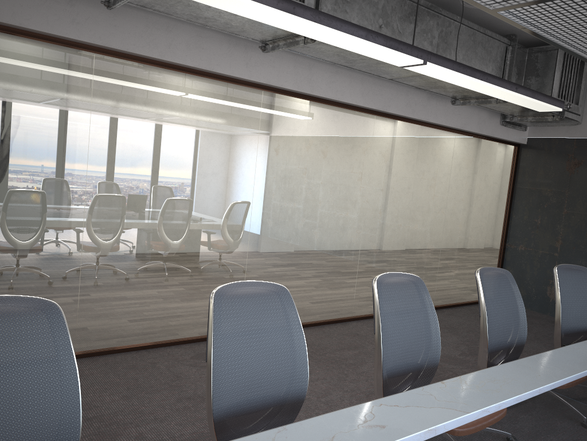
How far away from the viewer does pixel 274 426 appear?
2.16 m

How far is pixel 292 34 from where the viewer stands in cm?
380

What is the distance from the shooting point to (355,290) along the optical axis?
5.96m

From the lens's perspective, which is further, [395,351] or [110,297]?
[110,297]

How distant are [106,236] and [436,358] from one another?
8.90 ft

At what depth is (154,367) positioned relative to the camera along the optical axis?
4.07m

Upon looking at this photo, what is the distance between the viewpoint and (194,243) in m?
4.59

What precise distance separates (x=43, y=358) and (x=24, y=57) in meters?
2.77

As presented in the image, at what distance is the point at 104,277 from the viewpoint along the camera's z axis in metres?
4.14

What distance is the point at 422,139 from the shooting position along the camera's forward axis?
20.8 feet

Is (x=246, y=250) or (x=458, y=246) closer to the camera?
(x=246, y=250)

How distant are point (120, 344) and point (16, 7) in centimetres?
266

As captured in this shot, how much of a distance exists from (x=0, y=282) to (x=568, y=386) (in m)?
3.69

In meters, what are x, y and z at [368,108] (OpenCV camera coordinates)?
(0.83, -1.23, 5.63)

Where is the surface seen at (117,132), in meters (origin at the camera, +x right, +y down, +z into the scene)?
(-1.40, -0.70, 4.05)

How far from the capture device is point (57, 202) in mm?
3842

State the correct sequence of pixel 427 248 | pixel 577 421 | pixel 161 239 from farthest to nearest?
pixel 427 248 → pixel 161 239 → pixel 577 421

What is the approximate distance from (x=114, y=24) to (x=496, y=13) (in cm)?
294

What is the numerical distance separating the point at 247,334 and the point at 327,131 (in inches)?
143

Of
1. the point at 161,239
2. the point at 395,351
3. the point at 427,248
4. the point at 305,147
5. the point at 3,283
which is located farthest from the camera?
the point at 427,248

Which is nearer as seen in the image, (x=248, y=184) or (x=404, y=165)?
(x=248, y=184)

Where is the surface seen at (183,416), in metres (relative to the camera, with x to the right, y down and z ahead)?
(-0.72, 1.28, 3.33)

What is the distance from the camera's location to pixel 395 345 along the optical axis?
2.58 metres
